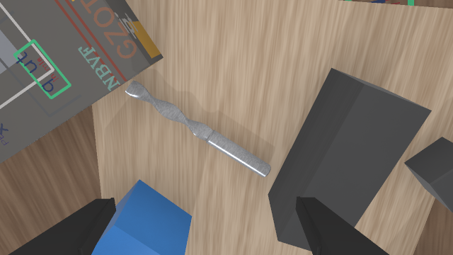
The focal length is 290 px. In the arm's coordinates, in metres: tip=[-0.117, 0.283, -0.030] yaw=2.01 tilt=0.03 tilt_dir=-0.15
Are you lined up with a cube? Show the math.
Cube: pixel (145, 226)
Going straight down, the gripper lands at: (213, 145)
Gap right in the picture ~ -0.043 m
Gap up in the picture ~ -0.040 m
Picture right, in the arm's axes = (cos(yaw), sin(yaw)) = (cos(2.01), sin(2.01)) = (-0.425, 0.905)
Picture up, in the arm's axes = (-sin(yaw), cos(yaw)) = (-0.905, -0.425)
Move = gap right * picture right + gap up * picture up = -0.043 * (-0.425, 0.905) + (-0.040) * (-0.905, -0.425) = (0.054, -0.022) m
New position = tip + move = (-0.117, 0.283) + (0.054, -0.022) = (-0.063, 0.261) m
Distance to move = sqrt(0.054**2 + (-0.022)**2) = 0.058 m
Lined up (within 0.02 m)? 0.058 >= 0.02, so no
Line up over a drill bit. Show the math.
Drill bit: pixel (202, 131)
Going straight down, the gripper lands at: (213, 145)
Gap right in the picture ~ -0.007 m
Gap up in the picture ~ 0.013 m
Picture right, in the arm's axes = (cos(yaw), sin(yaw)) = (cos(2.01), sin(2.01)) = (-0.425, 0.905)
Picture up, in the arm's axes = (-sin(yaw), cos(yaw)) = (-0.905, -0.425)
Move = gap right * picture right + gap up * picture up = -0.007 * (-0.425, 0.905) + 0.013 * (-0.905, -0.425) = (-0.009, -0.012) m
New position = tip + move = (-0.117, 0.283) + (-0.009, -0.012) = (-0.126, 0.271) m
Distance to move = sqrt((-0.009)**2 + (-0.012)**2) = 0.015 m
Already lined up (within 0.02 m)? 0.015 < 0.02, so yes
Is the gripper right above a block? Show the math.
Block: pixel (343, 151)
Going straight down, the gripper lands at: (213, 145)
Gap right in the picture ~ 0.071 m
Gap up in the picture ~ 0.017 m (as if seen from straight overhead; perspective puts the point's pixel below the landing spot)
Picture right, in the arm's axes = (cos(yaw), sin(yaw)) = (cos(2.01), sin(2.01)) = (-0.425, 0.905)
Picture up, in the arm's axes = (-sin(yaw), cos(yaw)) = (-0.905, -0.425)
Move = gap right * picture right + gap up * picture up = 0.071 * (-0.425, 0.905) + 0.017 * (-0.905, -0.425) = (-0.046, 0.057) m
New position = tip + move = (-0.117, 0.283) + (-0.046, 0.057) = (-0.163, 0.340) m
Distance to move = sqrt((-0.046)**2 + 0.057**2) = 0.073 m
Lined up (within 0.02 m)? 0.073 >= 0.02, so no
